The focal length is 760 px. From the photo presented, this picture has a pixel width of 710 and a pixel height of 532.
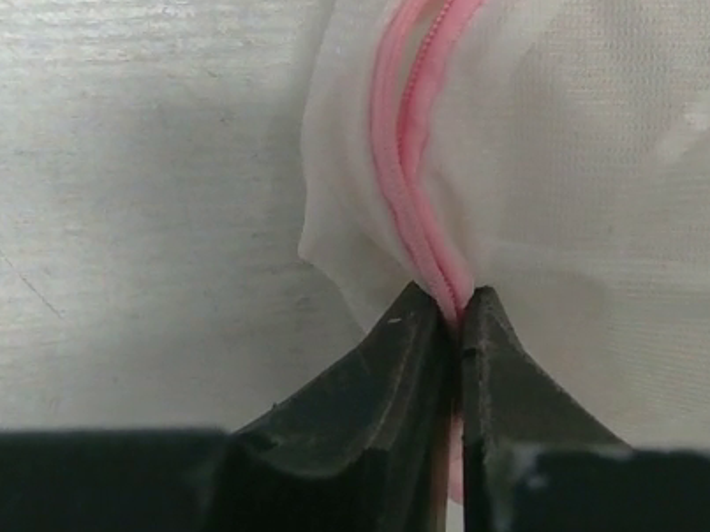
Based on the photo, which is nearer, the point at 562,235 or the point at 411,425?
the point at 411,425

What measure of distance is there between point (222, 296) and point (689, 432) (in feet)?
0.334

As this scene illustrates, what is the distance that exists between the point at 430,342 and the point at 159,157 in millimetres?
77

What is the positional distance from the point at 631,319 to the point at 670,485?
116mm

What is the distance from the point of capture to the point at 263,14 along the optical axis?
159 mm

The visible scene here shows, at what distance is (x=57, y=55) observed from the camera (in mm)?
153

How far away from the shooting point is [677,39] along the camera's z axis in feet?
0.424

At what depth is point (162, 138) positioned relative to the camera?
16.0 cm

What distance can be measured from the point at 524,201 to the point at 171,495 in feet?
0.365

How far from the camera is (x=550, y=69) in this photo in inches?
5.20

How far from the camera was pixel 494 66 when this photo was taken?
134 millimetres

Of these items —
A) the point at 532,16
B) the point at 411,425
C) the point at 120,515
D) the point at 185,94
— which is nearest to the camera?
the point at 120,515

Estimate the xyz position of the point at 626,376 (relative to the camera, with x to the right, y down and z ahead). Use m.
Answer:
(0.053, 0.022, 0.144)

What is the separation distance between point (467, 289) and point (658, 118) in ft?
0.154

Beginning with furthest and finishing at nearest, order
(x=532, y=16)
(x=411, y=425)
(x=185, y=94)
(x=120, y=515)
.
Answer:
(x=185, y=94) > (x=532, y=16) > (x=411, y=425) > (x=120, y=515)

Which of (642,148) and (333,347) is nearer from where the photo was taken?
(642,148)

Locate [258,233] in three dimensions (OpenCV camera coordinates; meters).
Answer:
(-0.020, -0.007, 0.169)

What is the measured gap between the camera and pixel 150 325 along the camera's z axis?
0.553 ft

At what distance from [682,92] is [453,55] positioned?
0.140 ft

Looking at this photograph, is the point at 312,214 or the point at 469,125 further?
the point at 312,214

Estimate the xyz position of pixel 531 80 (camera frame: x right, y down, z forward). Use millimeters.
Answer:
(32, -34, 133)

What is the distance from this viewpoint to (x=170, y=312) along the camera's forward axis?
0.169 meters

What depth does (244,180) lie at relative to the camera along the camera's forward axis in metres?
0.166
